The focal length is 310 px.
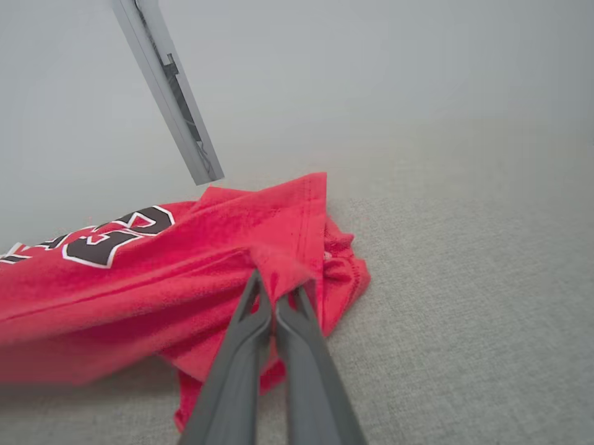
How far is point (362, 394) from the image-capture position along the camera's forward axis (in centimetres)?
13.3

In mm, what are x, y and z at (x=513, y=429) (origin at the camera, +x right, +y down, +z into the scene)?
(84, 80, 115)

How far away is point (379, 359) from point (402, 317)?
0.028 metres

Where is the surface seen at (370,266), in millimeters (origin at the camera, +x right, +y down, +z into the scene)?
(46, 28, 197)

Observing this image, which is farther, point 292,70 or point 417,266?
point 292,70

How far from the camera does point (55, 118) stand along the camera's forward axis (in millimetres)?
560

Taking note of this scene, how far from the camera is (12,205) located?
62.1cm

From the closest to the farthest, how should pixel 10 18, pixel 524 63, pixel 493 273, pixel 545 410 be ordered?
pixel 545 410 → pixel 493 273 → pixel 10 18 → pixel 524 63

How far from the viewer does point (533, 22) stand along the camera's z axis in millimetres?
603

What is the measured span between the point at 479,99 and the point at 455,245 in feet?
1.967

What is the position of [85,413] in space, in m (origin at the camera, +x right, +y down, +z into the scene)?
(-0.113, 0.102, 0.144)

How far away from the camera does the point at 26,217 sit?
2.102 ft

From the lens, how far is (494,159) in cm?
27.8

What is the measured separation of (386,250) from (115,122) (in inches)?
23.71

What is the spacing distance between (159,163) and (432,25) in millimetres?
582

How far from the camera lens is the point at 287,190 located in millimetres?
215

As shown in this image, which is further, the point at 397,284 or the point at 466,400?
the point at 397,284

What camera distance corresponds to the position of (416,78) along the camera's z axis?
62.9 cm

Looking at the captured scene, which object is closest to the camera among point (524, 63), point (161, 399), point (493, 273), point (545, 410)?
point (545, 410)

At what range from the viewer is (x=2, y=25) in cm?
47.7

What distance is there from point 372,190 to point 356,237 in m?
0.066

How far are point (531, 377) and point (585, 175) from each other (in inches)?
7.16
